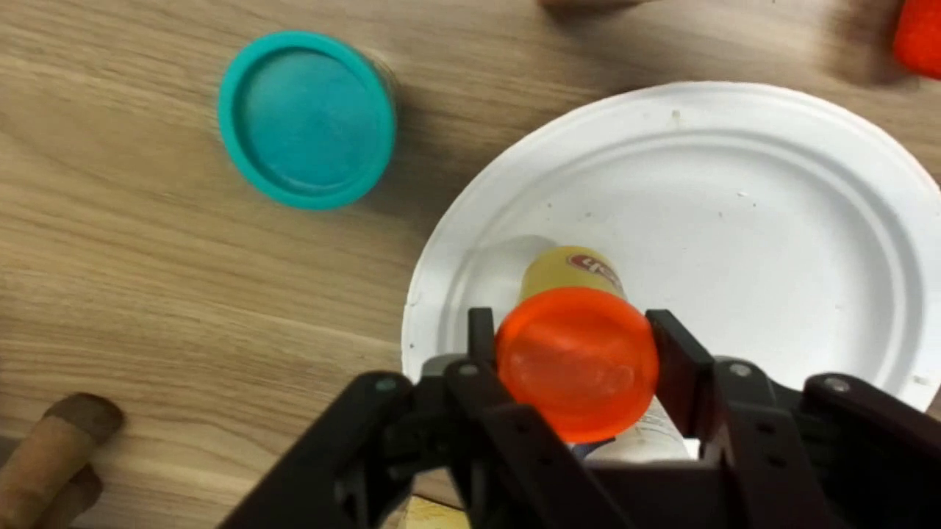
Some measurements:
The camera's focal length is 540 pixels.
1. Could you tell me whether the teal-lidded tub would fit into a gap 3.9in wide? Yes or no?
Yes.
2. Of the two, the white plate and the teal-lidded tub, which one is farther back?
The white plate.
